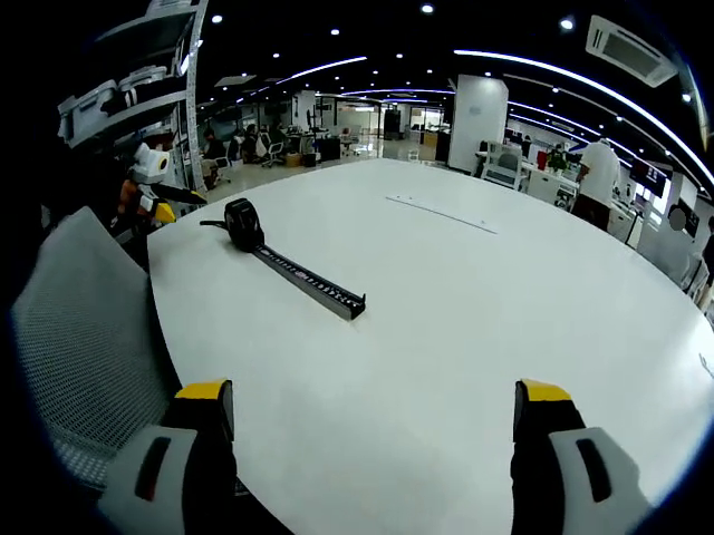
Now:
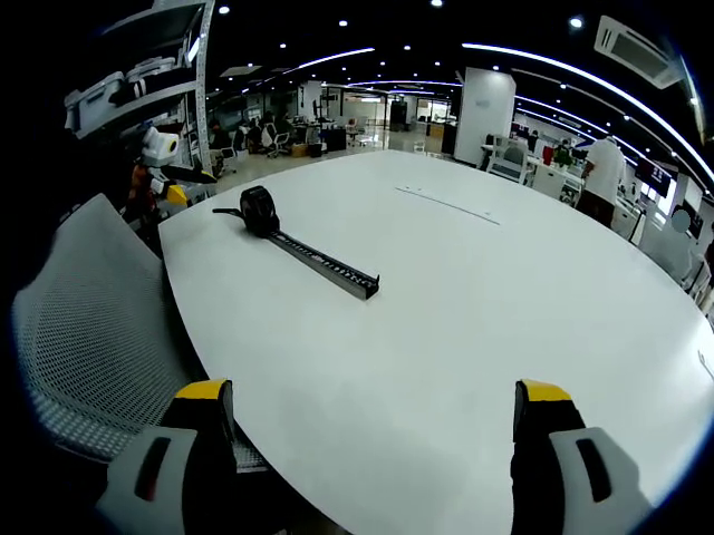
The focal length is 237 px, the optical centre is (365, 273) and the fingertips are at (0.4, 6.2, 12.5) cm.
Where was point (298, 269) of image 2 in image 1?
[282, 286]
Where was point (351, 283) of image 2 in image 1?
[336, 302]
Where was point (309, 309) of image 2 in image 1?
[291, 330]
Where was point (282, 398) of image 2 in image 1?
[268, 414]
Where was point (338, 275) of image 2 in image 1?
[322, 294]
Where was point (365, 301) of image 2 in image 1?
[350, 322]
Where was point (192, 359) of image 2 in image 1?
[173, 380]
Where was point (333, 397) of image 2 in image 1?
[321, 412]
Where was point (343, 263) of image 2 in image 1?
[327, 280]
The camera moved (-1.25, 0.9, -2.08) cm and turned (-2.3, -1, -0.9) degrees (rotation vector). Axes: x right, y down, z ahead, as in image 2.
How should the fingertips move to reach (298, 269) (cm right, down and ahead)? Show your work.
Same point in image 1: (282, 286)
Lens distortion: too large to triangulate
Depth ≈ 34.2 cm
Right of the camera ≈ -10.0 cm
Down from the camera ≈ -0.6 cm
From the fingertips = (right, down, depth) − fingertips = (-10.0, -0.6, 34.2) − (0.4, 6.2, 12.5) = (-10.4, -6.8, 21.7) cm
Would the fingertips close on that exact spot? no
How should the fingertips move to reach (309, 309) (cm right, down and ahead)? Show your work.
Same point in image 1: (291, 330)
Lens distortion: too large to triangulate
Depth ≈ 28.1 cm
Right of the camera ≈ -6.8 cm
Down from the camera ≈ 4.4 cm
From the fingertips = (right, down, depth) − fingertips = (-6.8, 4.4, 28.1) − (0.4, 6.2, 12.5) = (-7.2, -1.8, 15.6) cm
Would the fingertips close on that exact spot? no
